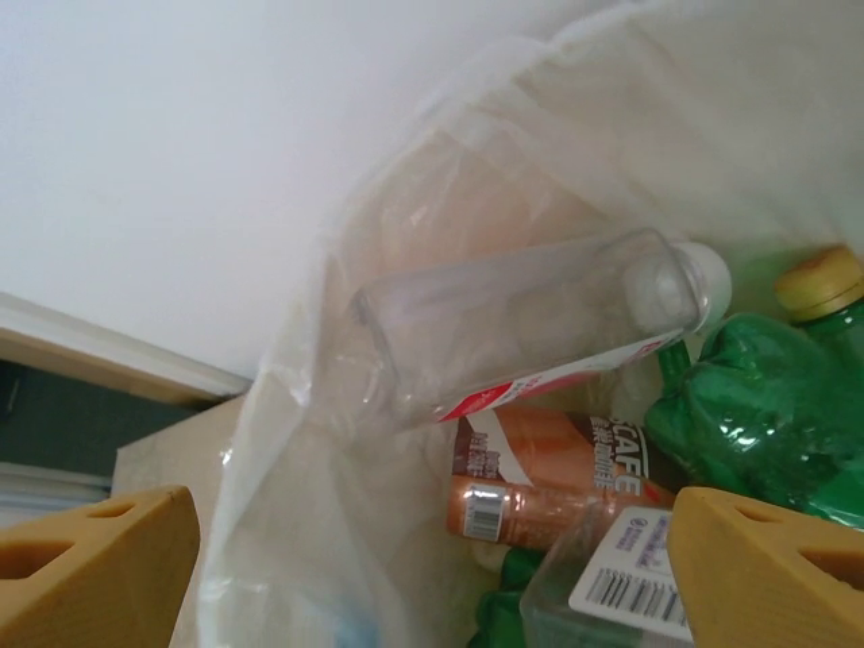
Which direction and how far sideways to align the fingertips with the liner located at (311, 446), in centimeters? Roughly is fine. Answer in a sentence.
The sideways correction needed to align the end effector with the liner located at (311, 446) is 4 cm to the left.

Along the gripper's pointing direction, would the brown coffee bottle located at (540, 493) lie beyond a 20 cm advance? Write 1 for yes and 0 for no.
0

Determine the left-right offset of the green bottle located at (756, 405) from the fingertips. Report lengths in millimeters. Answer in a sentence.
The sideways correction needed to align the end effector with the green bottle located at (756, 405) is 105 mm to the right.

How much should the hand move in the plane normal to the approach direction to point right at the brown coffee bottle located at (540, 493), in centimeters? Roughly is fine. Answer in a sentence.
To center the brown coffee bottle located at (540, 493) on the tool axis, the gripper moves 4 cm to the right and 7 cm down.

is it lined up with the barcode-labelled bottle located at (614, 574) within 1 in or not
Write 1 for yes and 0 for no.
0

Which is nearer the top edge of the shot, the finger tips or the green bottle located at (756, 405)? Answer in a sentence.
The green bottle located at (756, 405) is nearer the top of the shot than the finger tips.

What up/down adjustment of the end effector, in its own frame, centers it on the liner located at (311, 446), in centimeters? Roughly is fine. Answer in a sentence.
For the arm to point straight at the liner located at (311, 446), its up/down shift in gripper coordinates is 5 cm down.

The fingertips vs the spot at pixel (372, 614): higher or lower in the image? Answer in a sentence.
The fingertips are higher in the image.

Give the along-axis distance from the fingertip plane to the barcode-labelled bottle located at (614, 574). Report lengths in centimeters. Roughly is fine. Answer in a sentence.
Projected onto the approach axis, the distance from the fingertips to the barcode-labelled bottle located at (614, 574) comes to 3 cm.

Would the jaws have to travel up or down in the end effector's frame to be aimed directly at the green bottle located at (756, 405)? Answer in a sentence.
In gripper coordinates, the vertical direction toward the green bottle located at (756, 405) is down.

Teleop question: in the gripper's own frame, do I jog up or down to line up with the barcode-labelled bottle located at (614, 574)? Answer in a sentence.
For pointing at the barcode-labelled bottle located at (614, 574), the required vertical shift in the end effector's frame is down.

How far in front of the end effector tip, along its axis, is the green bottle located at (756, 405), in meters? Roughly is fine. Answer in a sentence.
The green bottle located at (756, 405) lies ahead of the gripper tips, along the gripper axis, by 0.07 m.

